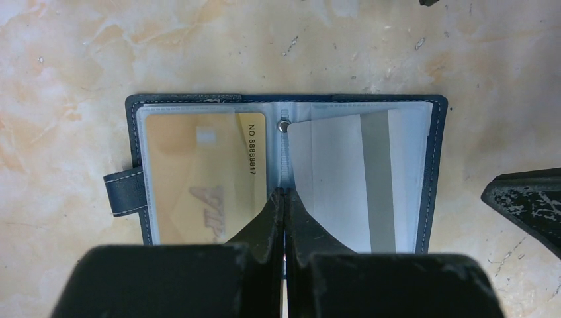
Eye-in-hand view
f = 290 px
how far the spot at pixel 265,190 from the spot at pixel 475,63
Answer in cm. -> 12.1
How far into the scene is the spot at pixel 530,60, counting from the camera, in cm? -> 13.9
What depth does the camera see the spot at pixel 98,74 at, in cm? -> 13.9
